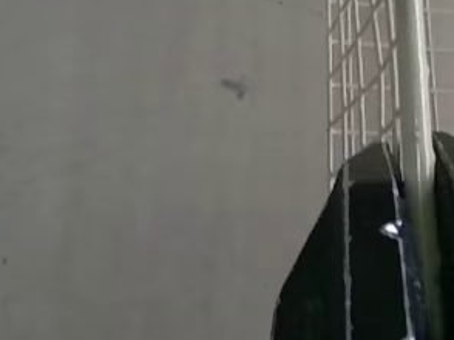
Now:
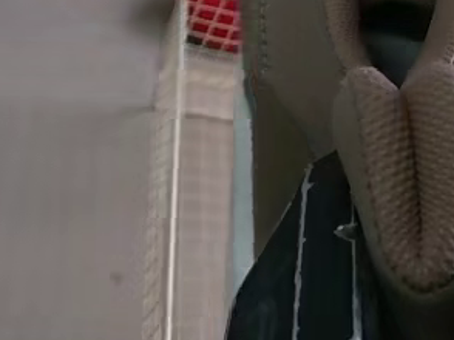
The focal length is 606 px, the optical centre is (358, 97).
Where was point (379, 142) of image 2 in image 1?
moved
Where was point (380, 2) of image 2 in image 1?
moved
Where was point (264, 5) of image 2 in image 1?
moved
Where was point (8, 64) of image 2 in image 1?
out of view
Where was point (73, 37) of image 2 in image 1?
out of view
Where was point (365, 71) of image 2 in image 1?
moved
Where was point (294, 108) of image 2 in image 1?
moved
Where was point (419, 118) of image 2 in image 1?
moved
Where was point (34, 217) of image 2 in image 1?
out of view
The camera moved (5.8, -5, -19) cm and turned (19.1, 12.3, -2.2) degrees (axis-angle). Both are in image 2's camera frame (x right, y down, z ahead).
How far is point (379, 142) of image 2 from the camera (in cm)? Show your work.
In image 1: it moved, so can't triangulate
Depth by eye ~ 6.8 cm
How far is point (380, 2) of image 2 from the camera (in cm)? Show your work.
In image 1: it moved, so can't triangulate
Depth by eye ~ 10.7 cm
